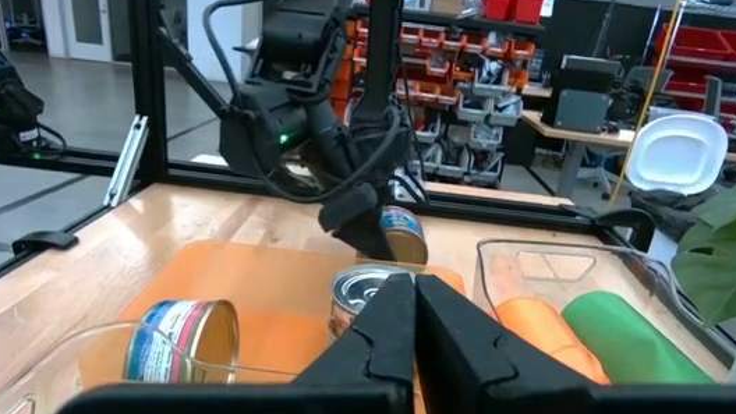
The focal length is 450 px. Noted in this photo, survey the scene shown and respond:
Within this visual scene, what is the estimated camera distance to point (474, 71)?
81.24 inches

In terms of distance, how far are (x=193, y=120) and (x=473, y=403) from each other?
3751 mm

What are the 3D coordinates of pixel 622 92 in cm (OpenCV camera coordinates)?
(129.0, -57.9, 230.2)

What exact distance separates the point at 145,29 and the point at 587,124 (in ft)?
6.610

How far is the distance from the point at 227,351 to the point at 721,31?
462.5 cm

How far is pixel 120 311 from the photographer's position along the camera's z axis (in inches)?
15.87

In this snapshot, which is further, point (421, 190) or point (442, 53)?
point (442, 53)

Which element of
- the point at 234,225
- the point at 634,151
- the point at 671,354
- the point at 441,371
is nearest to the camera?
the point at 441,371

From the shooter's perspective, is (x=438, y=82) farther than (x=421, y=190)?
Yes

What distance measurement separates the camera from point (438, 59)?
2.094 meters

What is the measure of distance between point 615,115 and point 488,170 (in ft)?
2.223

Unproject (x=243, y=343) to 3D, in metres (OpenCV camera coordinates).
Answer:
(-0.109, 0.119, 0.391)

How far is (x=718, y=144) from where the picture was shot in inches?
72.93

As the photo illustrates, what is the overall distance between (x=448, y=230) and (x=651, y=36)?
3.835m

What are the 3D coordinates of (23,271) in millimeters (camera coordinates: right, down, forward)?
(-341, 64, 436)

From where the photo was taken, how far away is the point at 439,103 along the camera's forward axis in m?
2.179

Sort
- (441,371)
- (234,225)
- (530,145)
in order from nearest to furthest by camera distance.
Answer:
(441,371) < (234,225) < (530,145)

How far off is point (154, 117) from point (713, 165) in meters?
2.133

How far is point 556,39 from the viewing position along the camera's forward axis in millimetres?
3569

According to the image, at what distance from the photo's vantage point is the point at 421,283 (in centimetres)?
9.7

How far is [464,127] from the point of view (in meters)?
2.317

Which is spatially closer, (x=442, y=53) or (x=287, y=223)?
(x=287, y=223)

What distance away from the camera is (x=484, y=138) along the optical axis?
7.544ft
